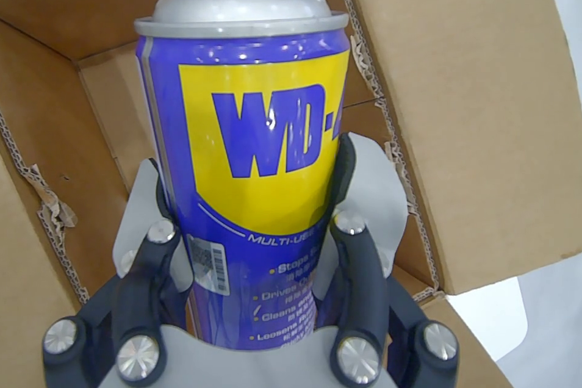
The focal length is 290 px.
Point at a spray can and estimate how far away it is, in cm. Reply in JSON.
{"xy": [242, 52], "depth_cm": 6.9}
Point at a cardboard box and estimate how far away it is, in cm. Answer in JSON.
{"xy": [14, 141], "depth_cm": 17.0}
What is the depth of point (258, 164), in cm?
8.2
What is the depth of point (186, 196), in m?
0.091
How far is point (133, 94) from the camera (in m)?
0.316
